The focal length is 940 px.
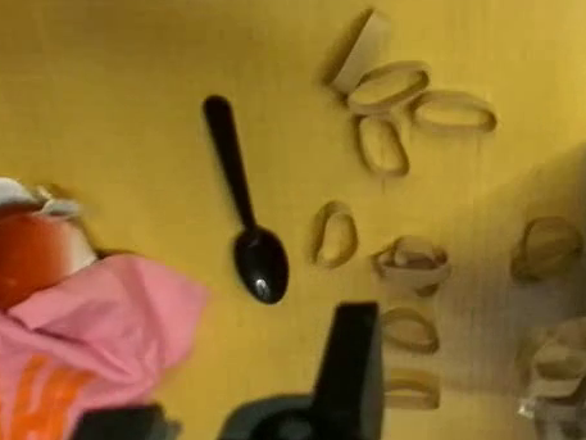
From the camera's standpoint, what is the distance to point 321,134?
60.3 centimetres

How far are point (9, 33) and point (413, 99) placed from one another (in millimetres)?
236

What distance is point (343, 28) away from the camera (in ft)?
1.838

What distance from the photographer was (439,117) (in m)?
0.587

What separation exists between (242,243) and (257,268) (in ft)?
0.065

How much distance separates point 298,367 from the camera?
0.724 meters

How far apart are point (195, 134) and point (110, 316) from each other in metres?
0.132

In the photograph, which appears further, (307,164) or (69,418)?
(69,418)

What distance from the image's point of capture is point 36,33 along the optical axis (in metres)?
0.583

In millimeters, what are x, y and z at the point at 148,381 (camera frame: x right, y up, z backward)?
(-98, -113, -686)

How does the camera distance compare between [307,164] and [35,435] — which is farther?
[35,435]

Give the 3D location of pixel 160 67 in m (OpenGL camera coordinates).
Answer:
(-0.076, 0.091, -0.587)

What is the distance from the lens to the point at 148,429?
0.117m

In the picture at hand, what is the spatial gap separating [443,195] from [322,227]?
85 millimetres

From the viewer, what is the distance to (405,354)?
0.708 metres

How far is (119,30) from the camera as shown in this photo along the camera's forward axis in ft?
1.893

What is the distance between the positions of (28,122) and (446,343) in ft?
1.059

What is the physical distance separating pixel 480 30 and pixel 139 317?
29.7 centimetres

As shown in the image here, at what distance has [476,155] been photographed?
602 mm

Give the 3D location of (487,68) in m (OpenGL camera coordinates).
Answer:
(0.119, 0.093, -0.565)
